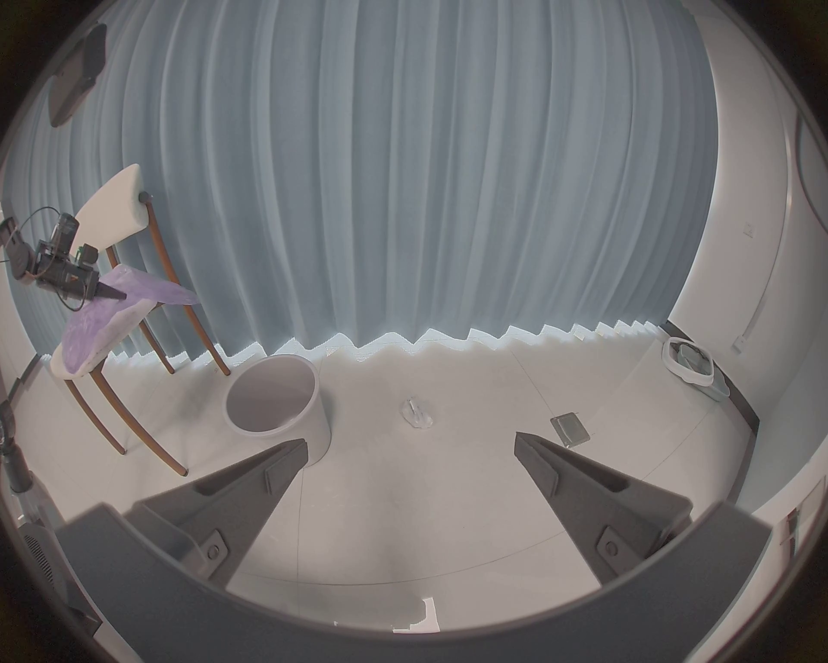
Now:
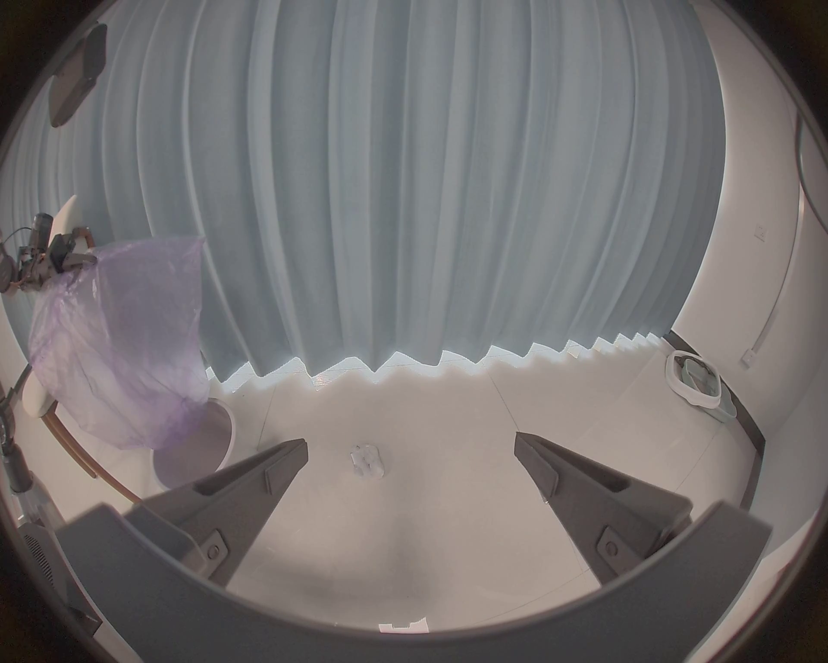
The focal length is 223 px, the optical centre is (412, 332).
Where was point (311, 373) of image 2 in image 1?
[357, 346]
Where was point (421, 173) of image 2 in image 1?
[463, 181]
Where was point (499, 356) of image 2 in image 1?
[516, 335]
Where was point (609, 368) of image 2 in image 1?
[610, 349]
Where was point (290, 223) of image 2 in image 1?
[358, 213]
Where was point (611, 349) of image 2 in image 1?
[612, 333]
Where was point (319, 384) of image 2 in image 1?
[363, 357]
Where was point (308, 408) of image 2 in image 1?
[356, 376]
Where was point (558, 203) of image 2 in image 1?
[566, 207]
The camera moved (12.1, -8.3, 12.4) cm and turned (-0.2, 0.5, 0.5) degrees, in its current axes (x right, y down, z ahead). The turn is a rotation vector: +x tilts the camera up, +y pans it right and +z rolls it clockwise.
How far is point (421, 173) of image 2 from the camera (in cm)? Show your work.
Same point in image 1: (463, 181)
Lens distortion: too large to triangulate
Depth by eye ≈ 44.8 cm
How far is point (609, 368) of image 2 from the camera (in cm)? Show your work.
Same point in image 1: (610, 349)
Lens distortion: too large to triangulate
Depth by eye ≈ 75.3 cm
